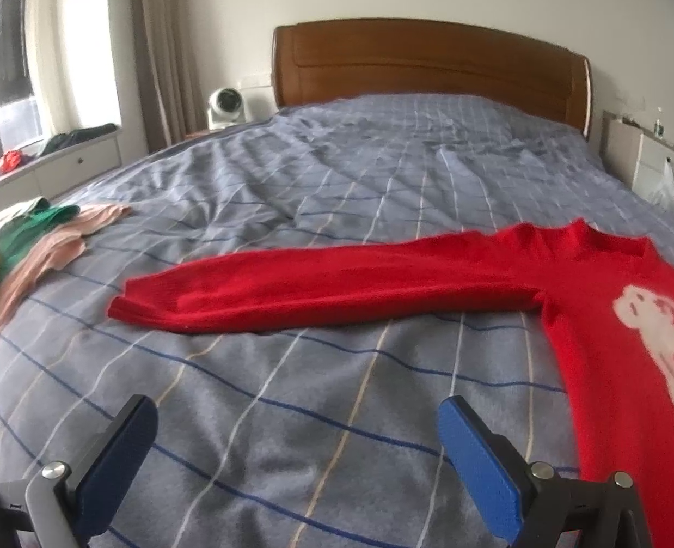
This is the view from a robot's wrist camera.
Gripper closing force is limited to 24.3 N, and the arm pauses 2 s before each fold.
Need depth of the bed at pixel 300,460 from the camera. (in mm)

about 136 mm

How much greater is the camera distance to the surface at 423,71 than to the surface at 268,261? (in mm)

about 1202 mm

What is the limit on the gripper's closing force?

The gripper's closing force is limited to 24.3 N.

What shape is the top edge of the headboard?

It is a gentle arch, curving down towards the sides.

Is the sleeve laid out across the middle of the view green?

No, that sleeve is red.

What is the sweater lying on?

The sweater is lying on the bed, on top of the bedding.

